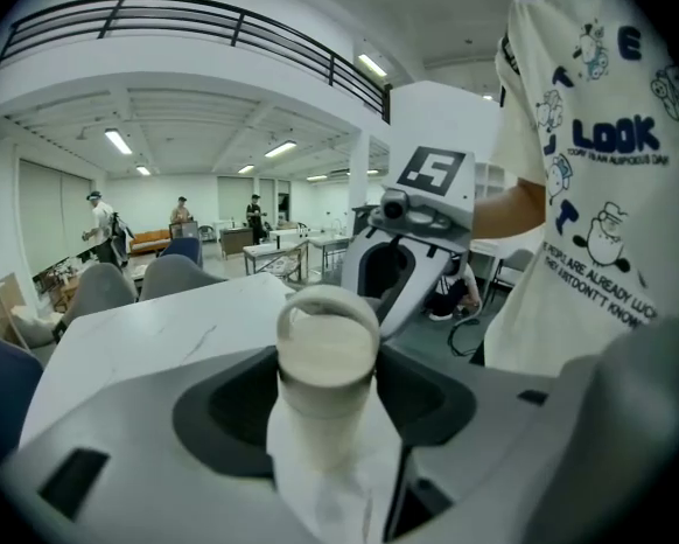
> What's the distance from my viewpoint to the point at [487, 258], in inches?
Approx. 90.9 inches.
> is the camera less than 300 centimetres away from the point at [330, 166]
Nope.
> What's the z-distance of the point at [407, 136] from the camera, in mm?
Approx. 2710 millimetres.
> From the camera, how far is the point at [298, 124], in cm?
Approx. 256.6 centimetres.
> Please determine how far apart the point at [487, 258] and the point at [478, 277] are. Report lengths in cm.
Approx. 32.5 centimetres.
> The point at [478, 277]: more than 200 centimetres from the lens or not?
Yep.
